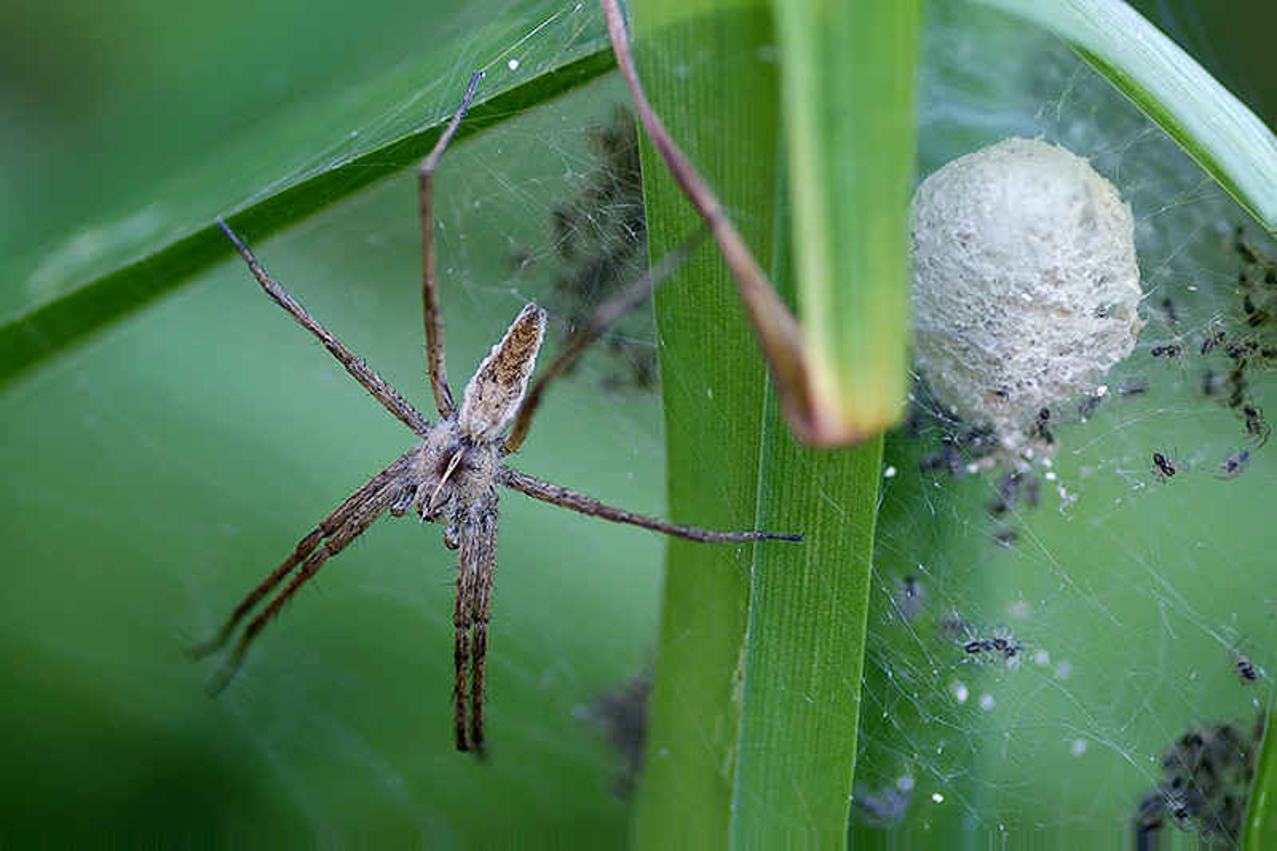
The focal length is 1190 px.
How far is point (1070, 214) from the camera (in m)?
0.049
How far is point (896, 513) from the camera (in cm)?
4.8
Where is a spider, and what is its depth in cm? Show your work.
Pixel: (446, 465)
Edge pixels: (460, 748), (479, 72)
Apparent span = sqrt((479 - 460)**2 + (748 - 72)**2) = 676 px
Real span ~ 3.7 cm
Distance from the camera = focal length * real span / apparent span = 1190 * 3.7 / 676 = 6.5 cm
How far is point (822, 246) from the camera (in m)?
0.033
